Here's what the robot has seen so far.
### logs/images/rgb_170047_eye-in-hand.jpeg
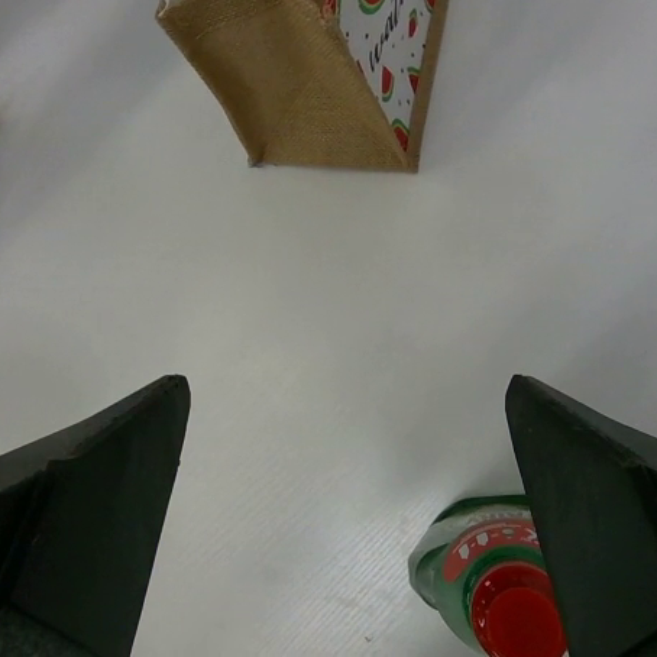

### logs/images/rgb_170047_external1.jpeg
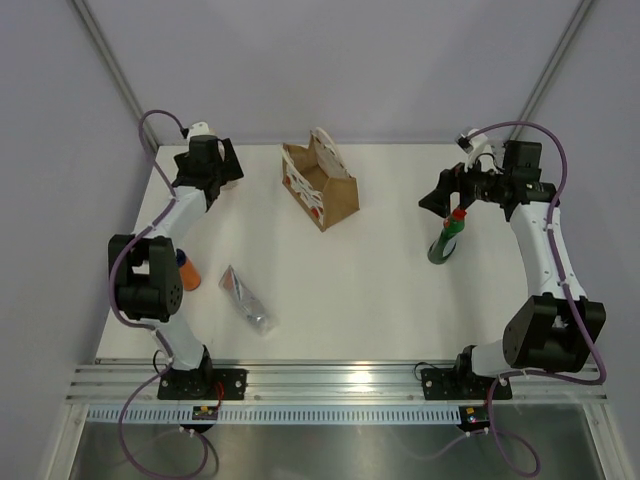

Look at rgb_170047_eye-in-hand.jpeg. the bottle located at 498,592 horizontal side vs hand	right
